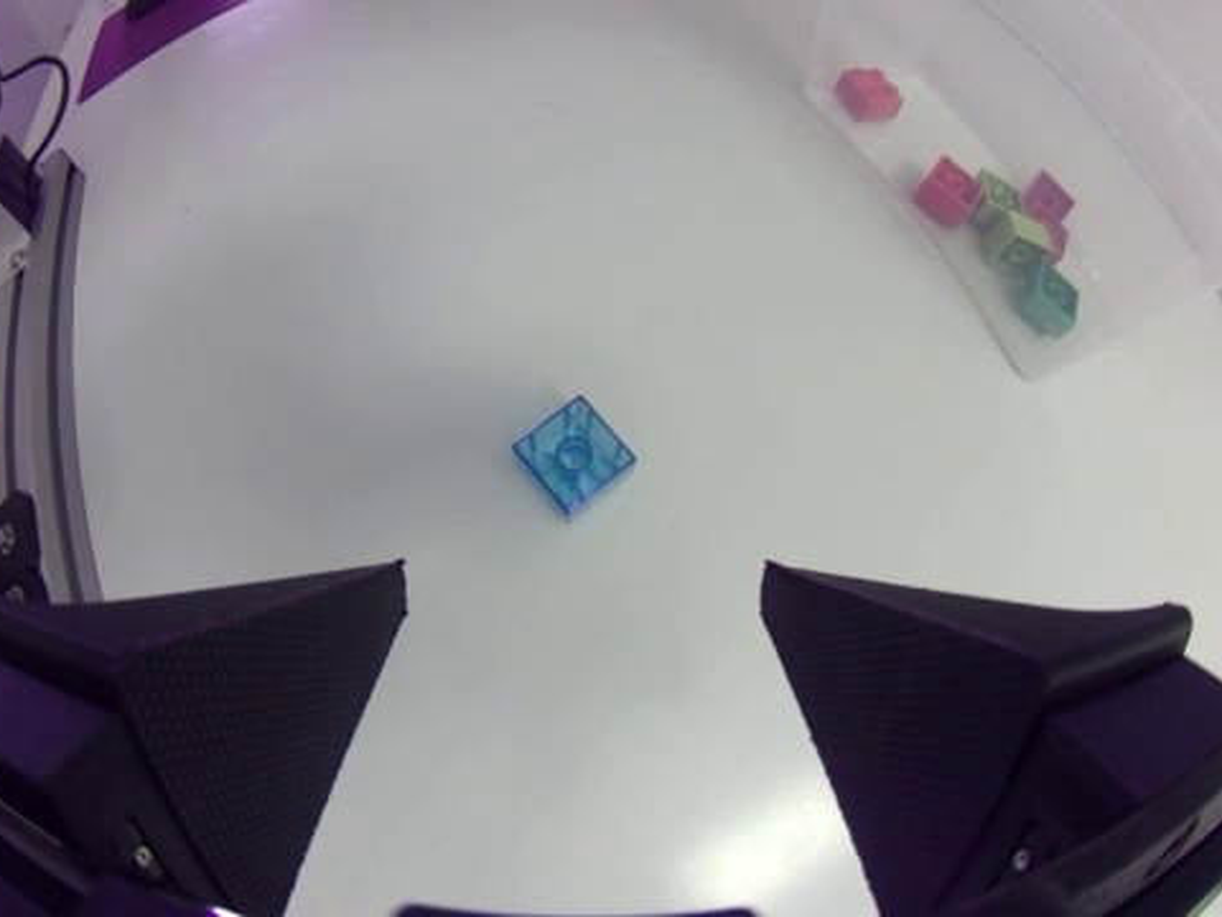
1. As a shutter curtain closes across the frame starting from the right, which is hidden last, the translucent blue brick at pixel (576, 457) or the green single-stud brick at pixel (1047, 301)?
The translucent blue brick.
2. With image rows numbered from the top starting at zero, is the row number of the translucent blue brick at pixel (576, 457) larger than that of the green single-stud brick at pixel (1047, 301)?
Yes.
3. If this photo were rotated 180 degrees, which would then sit nearer the bottom edge, the translucent blue brick at pixel (576, 457) or the green single-stud brick at pixel (1047, 301)?
The green single-stud brick.
4. To reach the green single-stud brick at pixel (1047, 301) from the image centre, should the gripper move towards or away from the image's left edge?
Away from.
